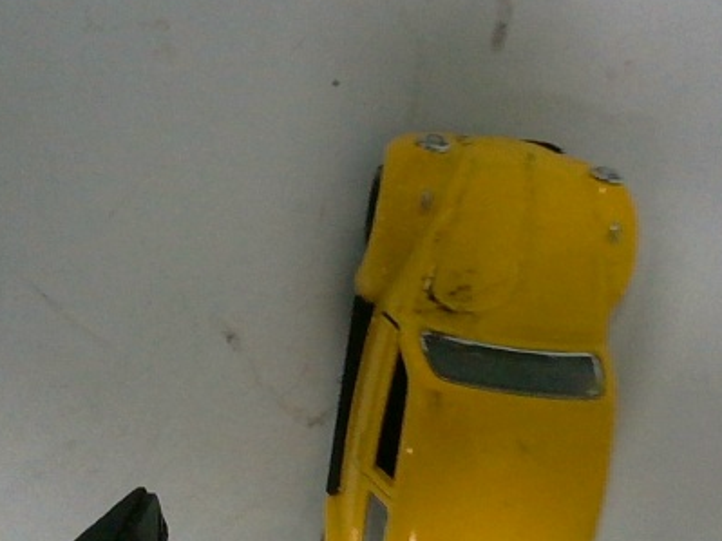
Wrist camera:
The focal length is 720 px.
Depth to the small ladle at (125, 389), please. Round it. Not in view.
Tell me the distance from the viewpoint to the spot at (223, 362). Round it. 5 inches.
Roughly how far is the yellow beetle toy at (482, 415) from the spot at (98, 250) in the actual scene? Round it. 3 inches.
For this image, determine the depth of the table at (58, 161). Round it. 5 inches.
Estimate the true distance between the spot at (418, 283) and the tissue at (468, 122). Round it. No tissue visible.
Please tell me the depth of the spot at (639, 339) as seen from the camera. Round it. 6 inches.
